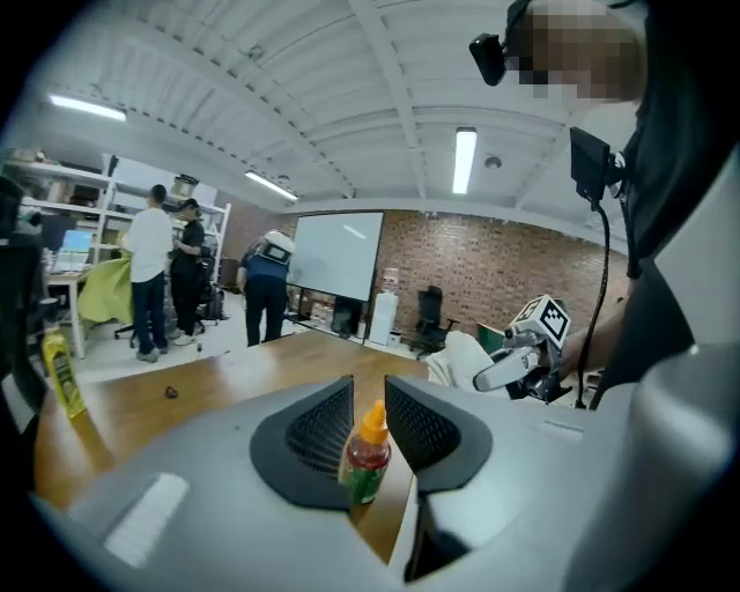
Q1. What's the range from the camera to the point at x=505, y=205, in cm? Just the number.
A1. 255.5

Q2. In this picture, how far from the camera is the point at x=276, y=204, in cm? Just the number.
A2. 406.9

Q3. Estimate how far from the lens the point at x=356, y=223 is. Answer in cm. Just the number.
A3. 174.0

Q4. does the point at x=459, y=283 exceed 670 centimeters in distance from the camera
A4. No.

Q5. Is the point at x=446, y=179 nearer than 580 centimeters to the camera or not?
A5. Yes.

